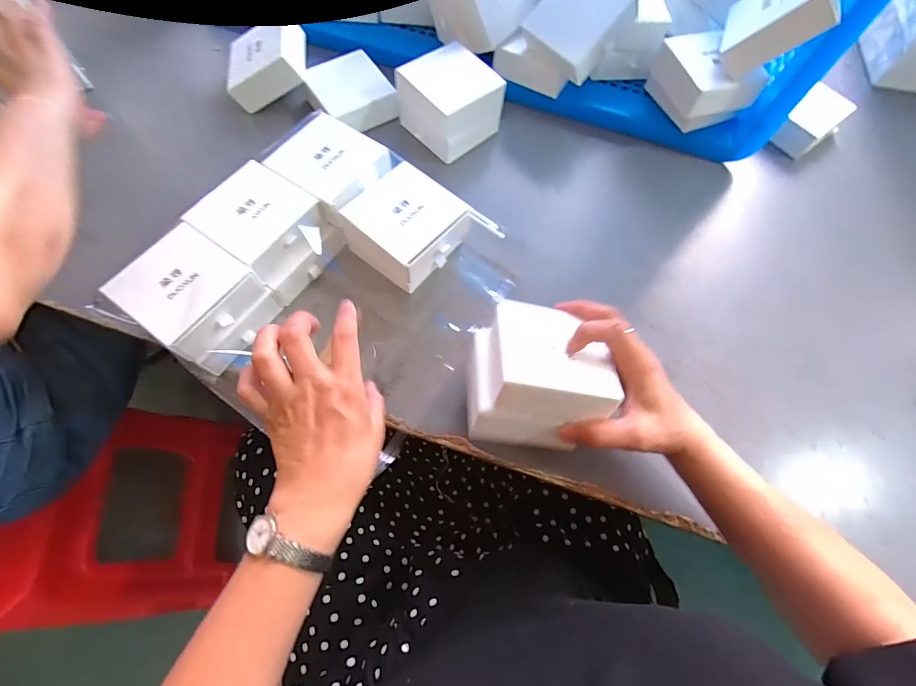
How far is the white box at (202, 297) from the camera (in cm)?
39.5
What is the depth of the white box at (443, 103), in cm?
51.6
